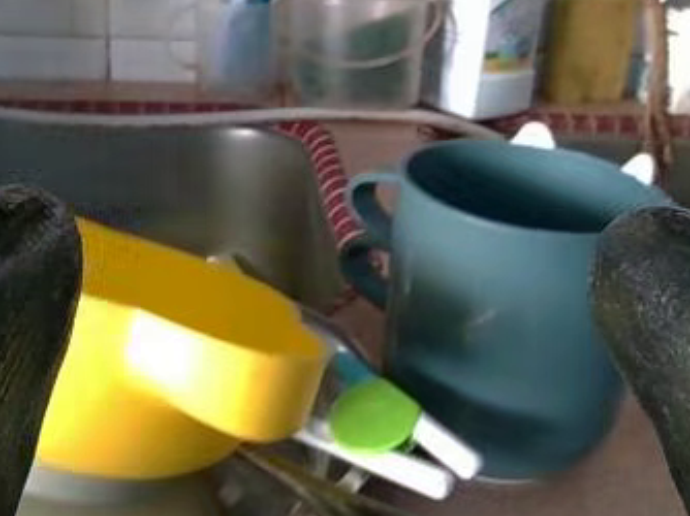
What's the camera's distance to the point at <220, 11>? A rough figure will do.
Answer:
24 inches
Say how far the point at <207, 213> is from the point at <23, 430>. A rough figure will do.
Answer:
23 inches
Give the 3D distance separating the point at <558, 87> and the point at <364, 186>. A rough figure will do.
Answer:
18 inches
